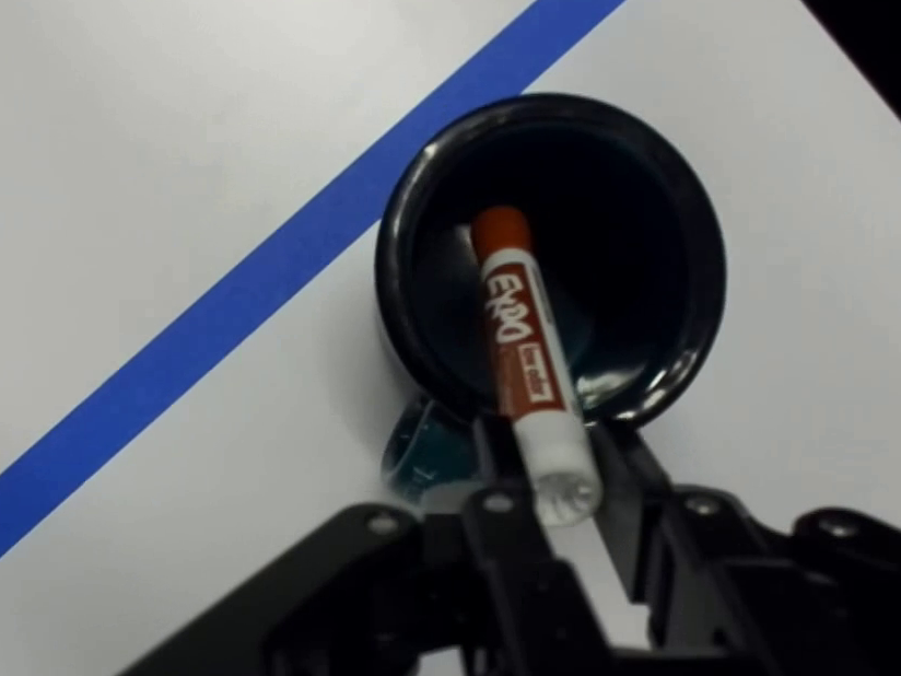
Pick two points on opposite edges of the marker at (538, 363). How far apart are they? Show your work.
True size ≈ 1.7 cm
Edges: (496, 376), (563, 356)
Apparent size = √((563 - 496)² + (376 - 356)²) = 70 px
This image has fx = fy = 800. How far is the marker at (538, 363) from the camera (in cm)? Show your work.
Distance from the camera = focal length · true size / apparent size = 800 · 1.7 / 70 = 19.4 cm
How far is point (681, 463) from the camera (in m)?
0.333
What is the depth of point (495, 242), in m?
0.241
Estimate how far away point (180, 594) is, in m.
0.318
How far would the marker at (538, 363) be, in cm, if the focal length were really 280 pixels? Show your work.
Distance from the camera = focal length · true size / apparent size = 280 · 1.7 / 70 = 6.8 cm
